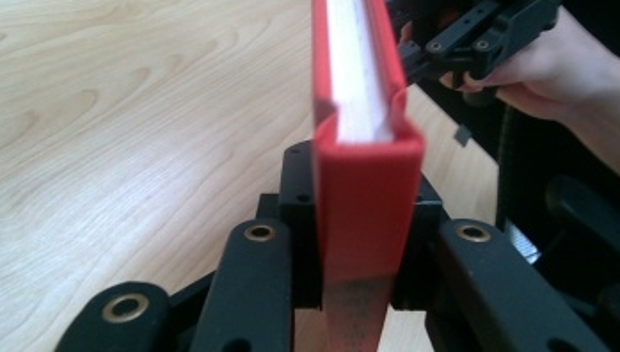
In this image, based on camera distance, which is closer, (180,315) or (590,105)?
(180,315)

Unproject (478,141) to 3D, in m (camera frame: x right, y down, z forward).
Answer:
(0.249, -0.051, 0.571)

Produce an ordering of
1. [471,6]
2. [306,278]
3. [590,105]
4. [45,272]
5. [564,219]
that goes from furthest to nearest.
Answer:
[564,219]
[590,105]
[471,6]
[45,272]
[306,278]

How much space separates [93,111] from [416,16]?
0.721 ft

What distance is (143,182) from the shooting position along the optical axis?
248 millimetres

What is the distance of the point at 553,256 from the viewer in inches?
17.13

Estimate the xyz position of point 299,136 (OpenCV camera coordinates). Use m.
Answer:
(-0.010, -0.037, 0.355)

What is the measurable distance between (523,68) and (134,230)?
255 mm

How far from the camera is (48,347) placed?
0.588ft

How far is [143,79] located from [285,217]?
25.7 cm

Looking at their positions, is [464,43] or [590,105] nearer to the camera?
[464,43]

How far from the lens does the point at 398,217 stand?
67 mm

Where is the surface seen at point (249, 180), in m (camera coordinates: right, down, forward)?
(-0.047, 0.003, 0.297)

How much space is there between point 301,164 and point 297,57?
34.3 cm

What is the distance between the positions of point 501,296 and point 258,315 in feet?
0.117

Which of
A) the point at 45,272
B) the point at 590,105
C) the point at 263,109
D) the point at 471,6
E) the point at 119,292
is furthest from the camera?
the point at 263,109

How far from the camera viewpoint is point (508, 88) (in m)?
0.277

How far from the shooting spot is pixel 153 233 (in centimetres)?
23.4

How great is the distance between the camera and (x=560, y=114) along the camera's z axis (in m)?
0.283

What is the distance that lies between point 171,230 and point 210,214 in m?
0.030

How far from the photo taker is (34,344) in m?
0.177

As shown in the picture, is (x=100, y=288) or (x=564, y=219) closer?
(x=100, y=288)

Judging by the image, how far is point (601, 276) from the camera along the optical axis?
41.0 cm
